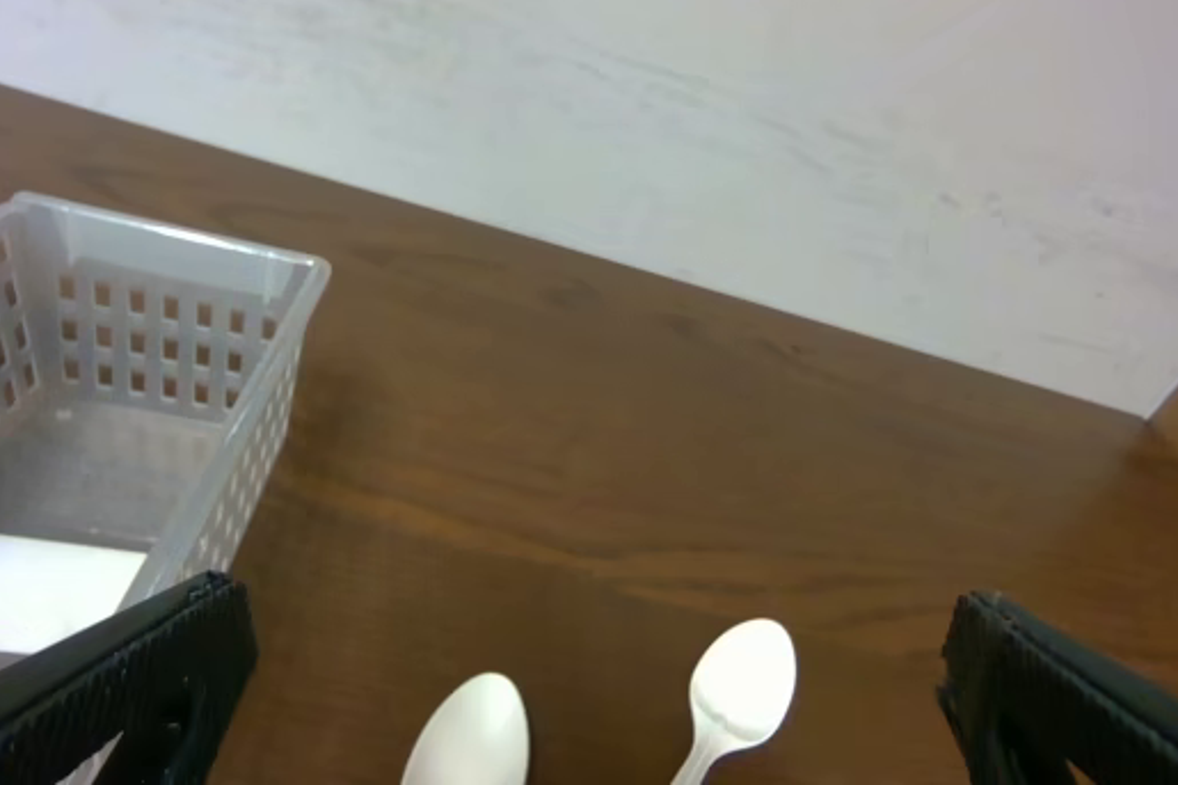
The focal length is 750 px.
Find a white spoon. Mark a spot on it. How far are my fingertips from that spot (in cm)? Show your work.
Where the fingertips would meet: at (590, 642), depth ≈ 9.5 cm
White spoon: at (744, 680), depth ≈ 29.5 cm
Ahead = object depth - fingertip depth = 29.5 - 9.5 = 20.0 cm
Right of the fingertips ≈ 6.1 cm
Down from the fingertips ≈ 8.9 cm
Straight-line distance = √(ahead² + right² + down²) = √(20.0² + 6.1² + 8.9²) = 22.7 cm
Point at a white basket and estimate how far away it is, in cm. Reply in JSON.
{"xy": [88, 330], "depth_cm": 31.7}
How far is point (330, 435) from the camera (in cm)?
36.1
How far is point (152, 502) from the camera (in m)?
0.296
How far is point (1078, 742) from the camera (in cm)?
6.9
